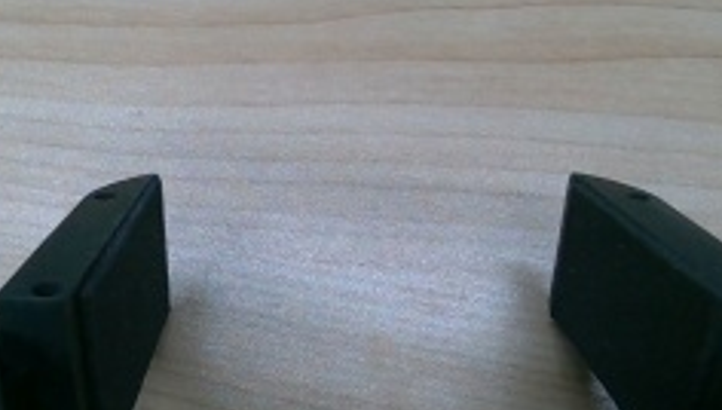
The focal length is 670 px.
what is distance of the spot at pixel (x=160, y=130) to the camera
[centimetres] Say it as you would aloud. Twelve centimetres.
Looking at this photo, is the spot at pixel (x=445, y=185) or the spot at pixel (x=126, y=356) farther from where the picture was taken? The spot at pixel (x=445, y=185).
Checking: how far is the spot at pixel (x=160, y=130) from the spot at pixel (x=50, y=402)? [centimetres] Say it as you would aloud. Seven centimetres.
What distance separates the spot at pixel (x=35, y=338) from the spot at pixel (x=445, y=185)? [centimetres] Say it as you would aloud. Eight centimetres.
Measure the spot at pixel (x=126, y=356) to the spot at pixel (x=454, y=203), straight line. [centimetres] Say it as you would aloud. Six centimetres.
Camera-wise, the spot at pixel (x=454, y=203) or the spot at pixel (x=50, y=402), which is closer? The spot at pixel (x=50, y=402).
Looking at this photo, what's the depth of the spot at pixel (x=35, y=338)? [centimetres] Say it as you would aloud. Six centimetres.
